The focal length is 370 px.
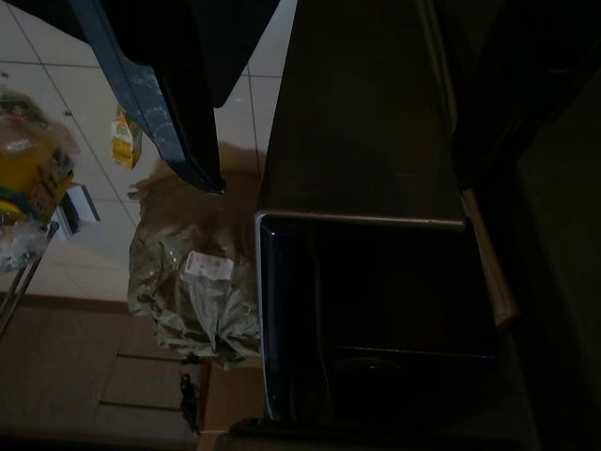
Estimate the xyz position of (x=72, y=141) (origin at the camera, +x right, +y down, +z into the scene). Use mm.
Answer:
(-706, -268, 1139)

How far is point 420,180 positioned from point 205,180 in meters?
0.060

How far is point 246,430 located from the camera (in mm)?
71

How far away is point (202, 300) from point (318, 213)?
99.7cm

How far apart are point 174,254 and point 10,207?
465 millimetres

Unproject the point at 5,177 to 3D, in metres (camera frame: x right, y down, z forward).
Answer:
(-0.829, -0.144, 1.032)

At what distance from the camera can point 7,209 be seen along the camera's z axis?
39.49 inches

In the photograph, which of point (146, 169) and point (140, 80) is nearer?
point (140, 80)

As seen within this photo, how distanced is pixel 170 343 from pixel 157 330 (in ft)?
0.178

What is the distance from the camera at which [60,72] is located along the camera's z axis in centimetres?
95.2

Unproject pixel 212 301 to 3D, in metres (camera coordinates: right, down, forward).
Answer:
(-0.246, 0.198, 1.024)

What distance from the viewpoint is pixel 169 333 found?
105.9cm

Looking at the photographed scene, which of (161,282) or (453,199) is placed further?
(161,282)

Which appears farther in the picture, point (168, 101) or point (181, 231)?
point (181, 231)

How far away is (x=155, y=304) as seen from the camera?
1.045m

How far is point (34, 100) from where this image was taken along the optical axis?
1.026 metres

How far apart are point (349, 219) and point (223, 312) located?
101.0cm

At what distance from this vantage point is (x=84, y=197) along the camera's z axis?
4.393 feet

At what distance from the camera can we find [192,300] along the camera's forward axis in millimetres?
1030

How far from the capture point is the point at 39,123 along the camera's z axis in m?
1.074

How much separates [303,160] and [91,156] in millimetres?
1294
